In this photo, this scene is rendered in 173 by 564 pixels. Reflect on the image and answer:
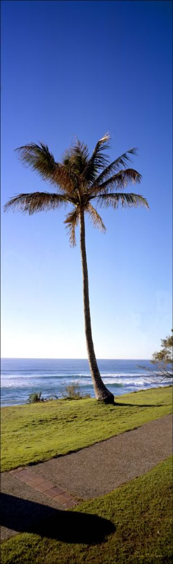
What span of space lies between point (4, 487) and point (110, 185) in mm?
7955

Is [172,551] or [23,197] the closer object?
[172,551]

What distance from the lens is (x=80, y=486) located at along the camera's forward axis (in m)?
4.61

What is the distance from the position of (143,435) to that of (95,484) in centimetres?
303

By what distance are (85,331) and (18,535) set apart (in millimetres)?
6735

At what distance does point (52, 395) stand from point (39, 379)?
47cm

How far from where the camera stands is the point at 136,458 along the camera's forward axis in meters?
6.12

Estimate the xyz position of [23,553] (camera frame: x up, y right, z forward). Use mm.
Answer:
(-2669, -615, 3045)

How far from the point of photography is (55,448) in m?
4.51

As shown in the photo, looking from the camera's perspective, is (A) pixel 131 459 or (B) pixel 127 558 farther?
(A) pixel 131 459

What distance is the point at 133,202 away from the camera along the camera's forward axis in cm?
827

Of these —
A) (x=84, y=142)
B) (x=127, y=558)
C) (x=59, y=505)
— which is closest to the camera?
(x=127, y=558)

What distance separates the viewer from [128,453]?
20.3 ft

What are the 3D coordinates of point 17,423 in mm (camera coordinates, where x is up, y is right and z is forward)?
(-1723, -839, 3779)

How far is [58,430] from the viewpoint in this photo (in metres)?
3.63

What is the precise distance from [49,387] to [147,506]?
2555 millimetres

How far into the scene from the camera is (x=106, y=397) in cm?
655

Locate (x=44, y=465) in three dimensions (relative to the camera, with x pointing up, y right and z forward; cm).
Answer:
(-300, -69, 505)

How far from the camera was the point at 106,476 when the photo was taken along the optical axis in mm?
4977

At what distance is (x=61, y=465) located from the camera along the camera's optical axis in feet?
16.8

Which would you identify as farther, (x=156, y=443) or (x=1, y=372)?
(x=156, y=443)

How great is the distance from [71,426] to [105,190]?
7203mm

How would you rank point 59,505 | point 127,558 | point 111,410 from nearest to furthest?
point 127,558, point 59,505, point 111,410
